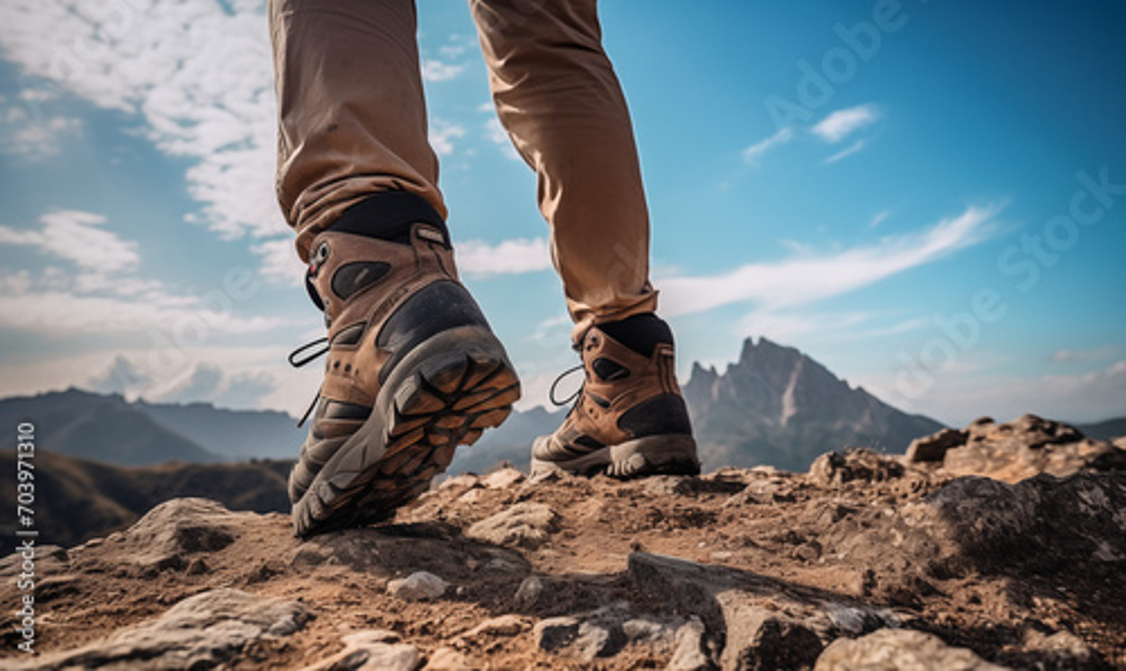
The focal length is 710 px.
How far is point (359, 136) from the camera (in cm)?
62.2
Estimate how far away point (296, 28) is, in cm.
64.1
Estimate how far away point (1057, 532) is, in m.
0.488
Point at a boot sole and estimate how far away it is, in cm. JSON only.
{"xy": [413, 431], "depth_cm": 54.6}
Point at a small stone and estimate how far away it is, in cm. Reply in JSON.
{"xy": [519, 525], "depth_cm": 63.6}
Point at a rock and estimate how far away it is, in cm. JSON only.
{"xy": [606, 633], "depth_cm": 39.6}
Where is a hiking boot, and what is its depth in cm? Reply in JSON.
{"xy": [392, 374], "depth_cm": 55.0}
